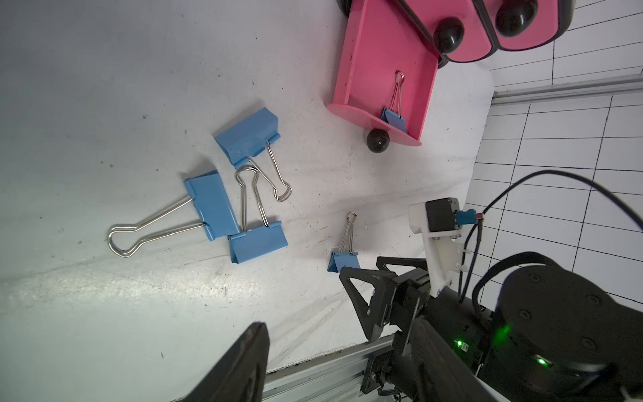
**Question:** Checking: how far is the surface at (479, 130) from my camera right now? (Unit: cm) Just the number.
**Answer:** 69.7

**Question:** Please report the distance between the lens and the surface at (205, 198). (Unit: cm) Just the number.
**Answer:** 17.9

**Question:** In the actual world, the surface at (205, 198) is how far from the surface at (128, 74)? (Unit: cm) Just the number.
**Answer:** 8.8

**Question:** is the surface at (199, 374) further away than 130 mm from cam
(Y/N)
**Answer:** Y

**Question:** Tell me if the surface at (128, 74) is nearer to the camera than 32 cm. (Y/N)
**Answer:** Y

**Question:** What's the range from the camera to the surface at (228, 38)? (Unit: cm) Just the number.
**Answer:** 18.1

